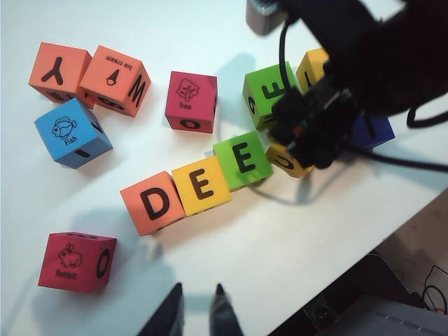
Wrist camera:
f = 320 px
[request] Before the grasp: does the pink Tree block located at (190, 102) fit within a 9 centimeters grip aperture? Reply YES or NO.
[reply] YES
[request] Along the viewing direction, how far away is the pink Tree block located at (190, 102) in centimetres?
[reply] 34.1 centimeters
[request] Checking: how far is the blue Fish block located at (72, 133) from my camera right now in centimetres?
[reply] 33.1 centimeters
